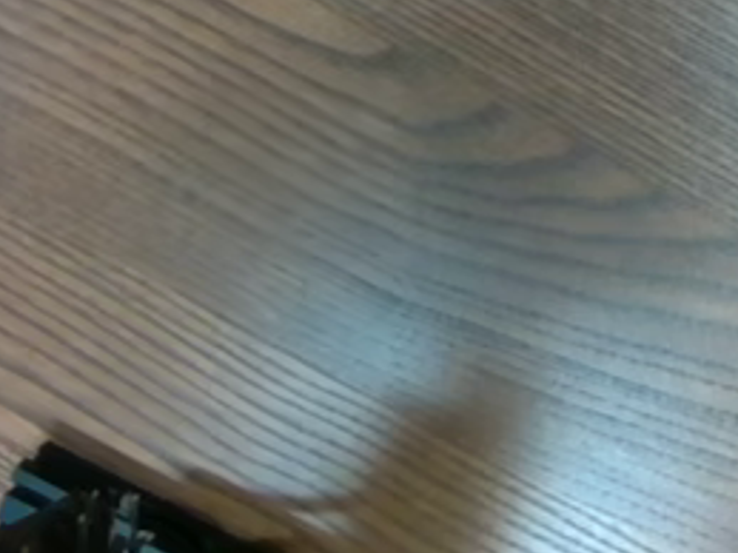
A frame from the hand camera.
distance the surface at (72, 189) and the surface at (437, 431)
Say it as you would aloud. Six inches.
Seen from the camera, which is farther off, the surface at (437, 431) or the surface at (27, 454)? The surface at (27, 454).
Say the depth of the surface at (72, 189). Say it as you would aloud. Fourteen inches.
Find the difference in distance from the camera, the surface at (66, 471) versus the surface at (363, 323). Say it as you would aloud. Two inches.
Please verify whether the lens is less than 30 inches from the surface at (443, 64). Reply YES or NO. YES.
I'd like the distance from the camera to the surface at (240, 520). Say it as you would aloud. Fifteen inches.
